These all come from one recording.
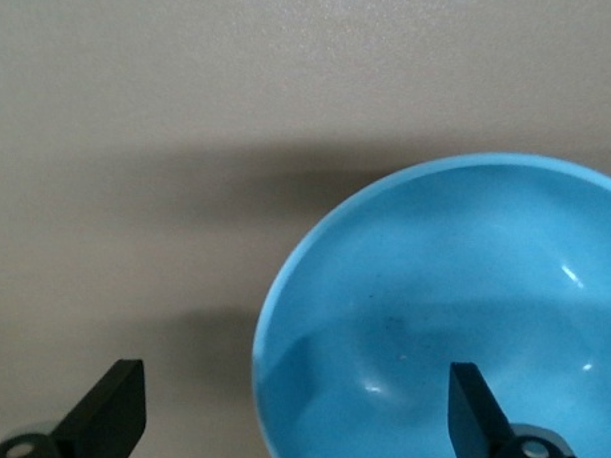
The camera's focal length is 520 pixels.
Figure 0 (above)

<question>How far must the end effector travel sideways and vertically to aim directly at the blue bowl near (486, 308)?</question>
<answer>That's 6.8 centimetres right and 1.2 centimetres up.</answer>
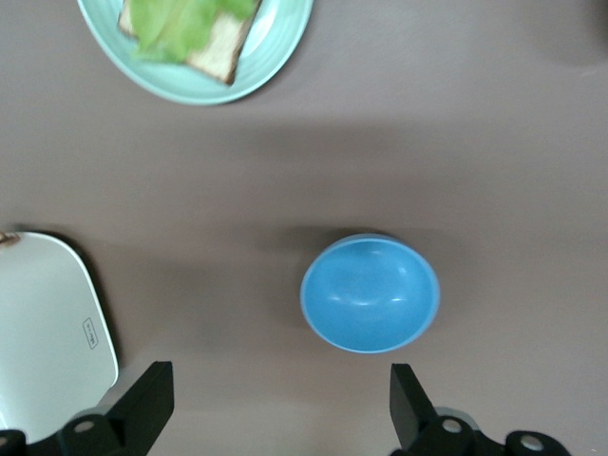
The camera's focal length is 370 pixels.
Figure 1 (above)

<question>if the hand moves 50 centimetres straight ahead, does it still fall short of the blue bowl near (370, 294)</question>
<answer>Nope.</answer>
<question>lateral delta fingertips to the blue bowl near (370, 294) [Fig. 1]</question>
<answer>Roughly 8.2 centimetres right for the blue bowl near (370, 294).</answer>
